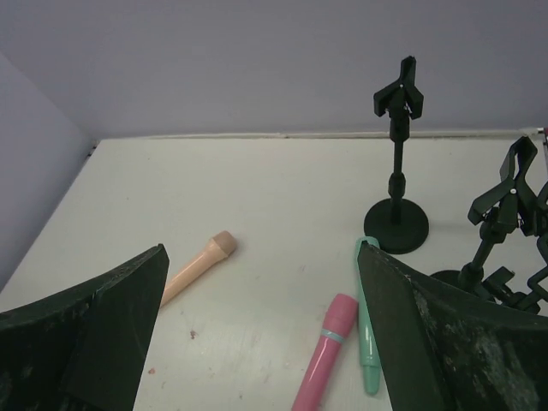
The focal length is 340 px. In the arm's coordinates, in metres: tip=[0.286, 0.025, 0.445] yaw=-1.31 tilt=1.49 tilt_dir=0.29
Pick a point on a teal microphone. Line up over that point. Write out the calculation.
Teal microphone: pixel (370, 360)
Going straight down, the gripper lands at: (350, 383)
Gap right in the picture ≈ 0.034 m
Gap up in the picture ≈ 0.026 m
Picture right, in the arm's axes = (cos(yaw), sin(yaw)) = (cos(-1.31), sin(-1.31)) = (0.258, -0.966)
Picture up, in the arm's axes = (-sin(yaw), cos(yaw)) = (0.966, 0.258)
Move = gap right × picture right + gap up × picture up = 0.034 × (0.258, -0.966) + 0.026 × (0.966, 0.258) = (0.034, -0.026) m
Goal = tip + move = (0.286, 0.025) + (0.034, -0.026) = (0.320, -0.001) m
Distance to move = √(0.034² + (-0.026)²) = 0.043 m
Already lined up (within 0.02 m)? 0.043 ≥ 0.02, so no
